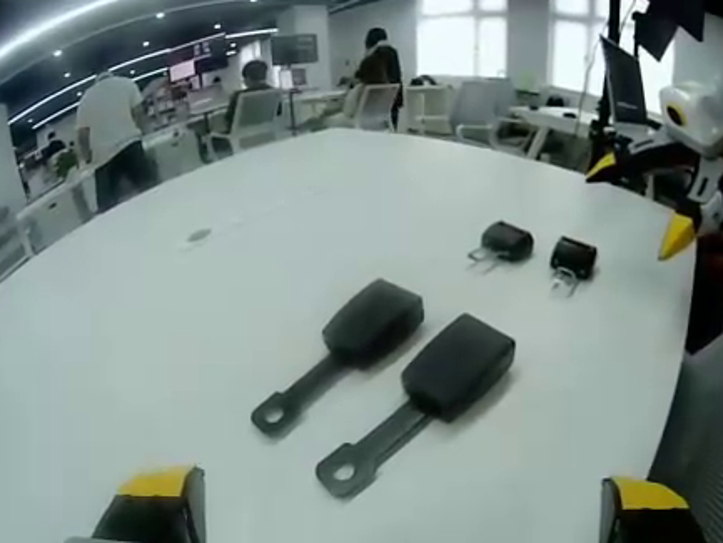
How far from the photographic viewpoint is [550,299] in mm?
305

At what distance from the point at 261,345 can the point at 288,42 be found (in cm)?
323.7

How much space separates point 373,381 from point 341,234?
235mm

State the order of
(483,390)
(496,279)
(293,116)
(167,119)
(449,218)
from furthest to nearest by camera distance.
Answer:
(167,119), (293,116), (449,218), (496,279), (483,390)

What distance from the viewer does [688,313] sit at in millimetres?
265

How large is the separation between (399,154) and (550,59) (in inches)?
152.79

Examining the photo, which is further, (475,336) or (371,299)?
(371,299)

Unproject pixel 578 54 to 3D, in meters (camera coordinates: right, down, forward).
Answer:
(2.339, -2.587, 2.934)

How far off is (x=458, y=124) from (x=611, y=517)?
2695 mm

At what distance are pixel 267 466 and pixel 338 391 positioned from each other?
7.4cm

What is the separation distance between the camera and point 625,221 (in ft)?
1.50

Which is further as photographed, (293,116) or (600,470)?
(293,116)

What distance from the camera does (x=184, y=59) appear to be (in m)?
3.93

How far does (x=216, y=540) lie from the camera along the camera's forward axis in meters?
0.15

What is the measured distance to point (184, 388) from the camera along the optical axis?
0.24 m

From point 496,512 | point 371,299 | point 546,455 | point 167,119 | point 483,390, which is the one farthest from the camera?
point 167,119

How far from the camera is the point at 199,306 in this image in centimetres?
33.4

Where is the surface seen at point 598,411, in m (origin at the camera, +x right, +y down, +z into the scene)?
(0.166, 0.096, 0.195)

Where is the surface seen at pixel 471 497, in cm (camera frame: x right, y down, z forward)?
(6.0, 12.6, 16.3)

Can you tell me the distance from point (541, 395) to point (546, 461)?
55 millimetres

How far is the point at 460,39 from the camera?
3820mm

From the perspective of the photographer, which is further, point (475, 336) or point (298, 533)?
point (475, 336)

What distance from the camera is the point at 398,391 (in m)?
0.23
